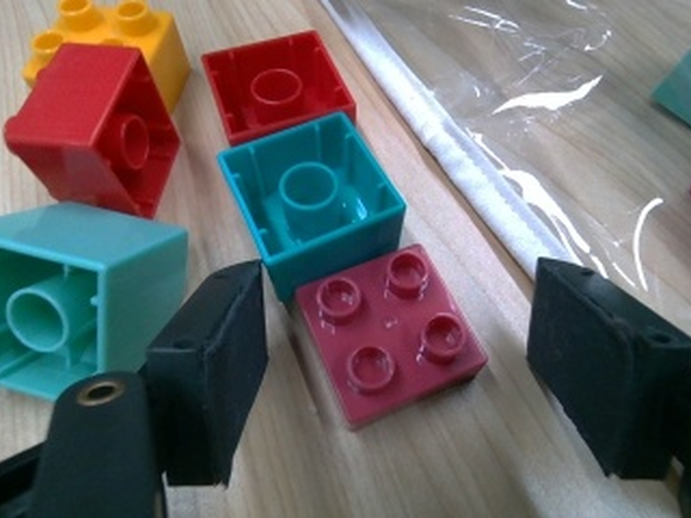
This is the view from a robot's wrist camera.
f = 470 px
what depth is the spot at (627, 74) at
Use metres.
0.150 metres.

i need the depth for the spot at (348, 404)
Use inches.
Approximately 3.6 inches.

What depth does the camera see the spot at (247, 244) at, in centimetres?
It's roughly 12.0 centimetres from the lens.

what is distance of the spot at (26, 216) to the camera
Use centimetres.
9.9 centimetres, roughly.

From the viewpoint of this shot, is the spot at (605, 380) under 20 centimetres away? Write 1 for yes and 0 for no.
1

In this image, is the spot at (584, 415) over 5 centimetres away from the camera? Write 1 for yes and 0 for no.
1

